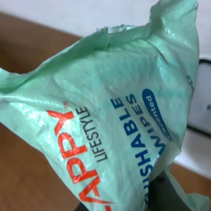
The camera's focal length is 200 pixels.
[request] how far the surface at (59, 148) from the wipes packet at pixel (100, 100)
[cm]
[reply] 2.0 cm
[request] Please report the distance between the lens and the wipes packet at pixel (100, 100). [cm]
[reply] 6.8 cm
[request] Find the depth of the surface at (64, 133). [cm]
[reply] 6.3 cm
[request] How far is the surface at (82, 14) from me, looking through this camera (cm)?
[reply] 36.4 cm
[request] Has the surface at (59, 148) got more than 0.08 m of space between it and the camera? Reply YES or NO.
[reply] NO
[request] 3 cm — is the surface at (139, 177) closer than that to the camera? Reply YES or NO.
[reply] NO
